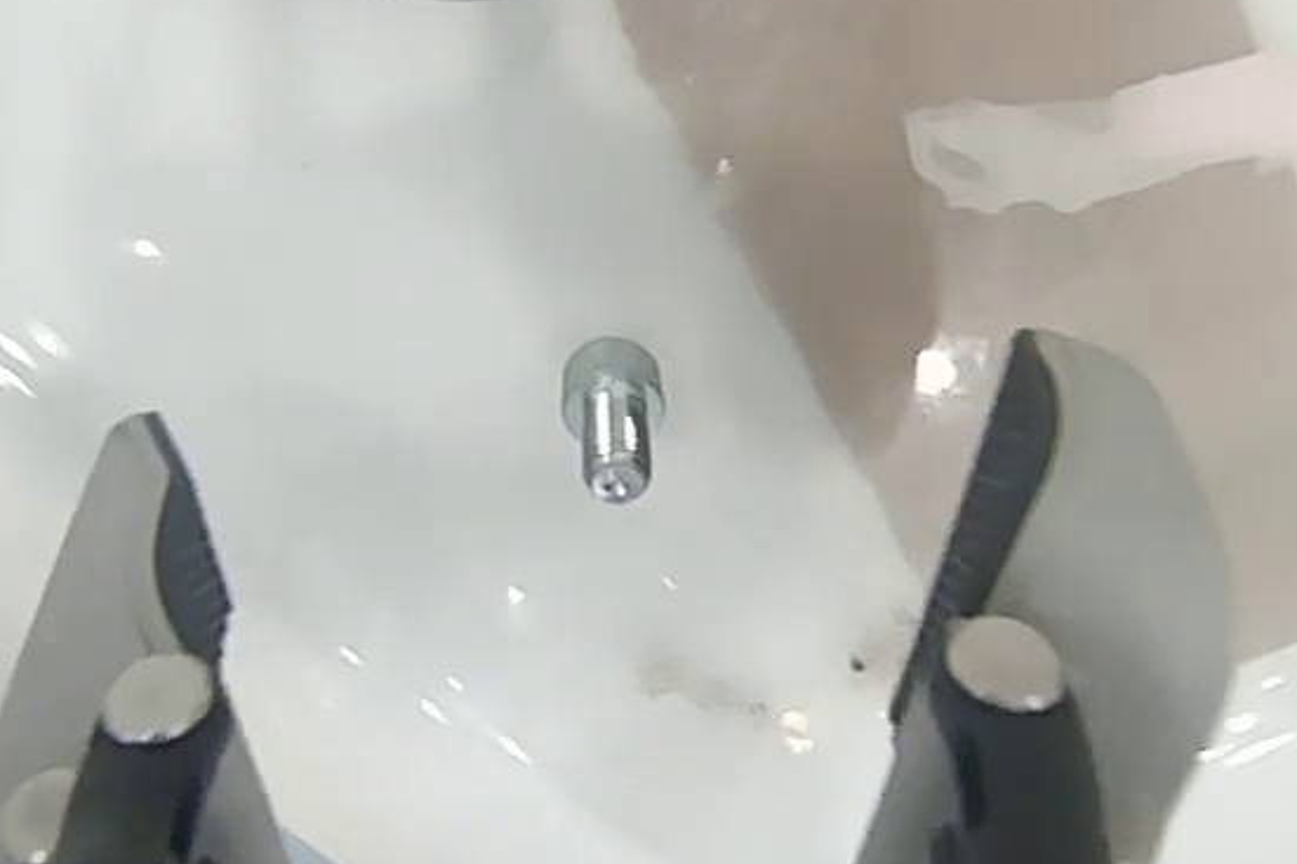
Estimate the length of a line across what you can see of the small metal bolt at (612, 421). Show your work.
True span: about 2.1 cm
Endpoints: (612, 337), (612, 504)
Span in pixels = 504 - 337 = 167 px
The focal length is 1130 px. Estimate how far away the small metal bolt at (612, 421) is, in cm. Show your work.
Distance from the camera = focal length * true span / span in pixels = 1130 * 2.1 / 167 = 14.2 cm
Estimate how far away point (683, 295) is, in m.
0.140
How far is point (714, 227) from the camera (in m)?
0.135
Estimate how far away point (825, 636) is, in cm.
17.2
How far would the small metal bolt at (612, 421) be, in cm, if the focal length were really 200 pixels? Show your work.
Distance from the camera = focal length * true span / span in pixels = 200 * 2.1 / 167 = 2.5 cm
